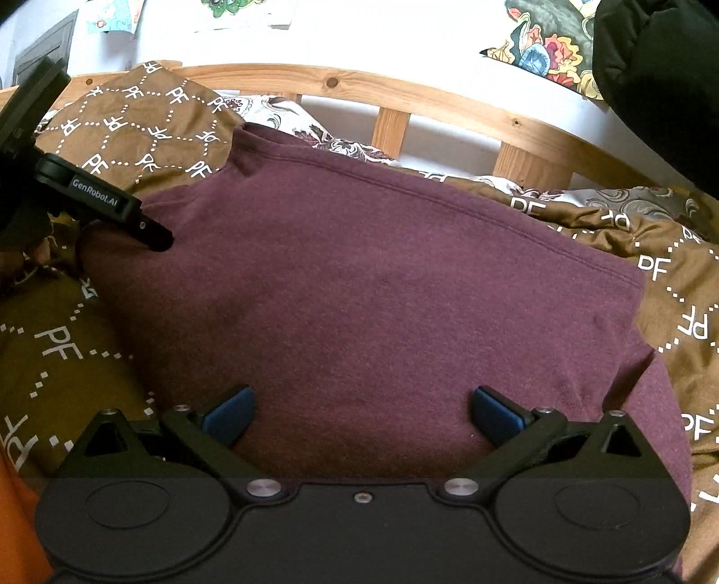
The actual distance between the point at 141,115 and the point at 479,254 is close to 17.6in.
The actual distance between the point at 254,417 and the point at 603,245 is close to 11.9in.
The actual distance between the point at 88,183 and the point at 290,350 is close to 6.8in.
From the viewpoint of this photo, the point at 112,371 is 5.6in away.
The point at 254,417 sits 4.9in from the camera.
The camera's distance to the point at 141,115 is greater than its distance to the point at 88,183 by 6.6in.
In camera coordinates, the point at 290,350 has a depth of 6.0in.
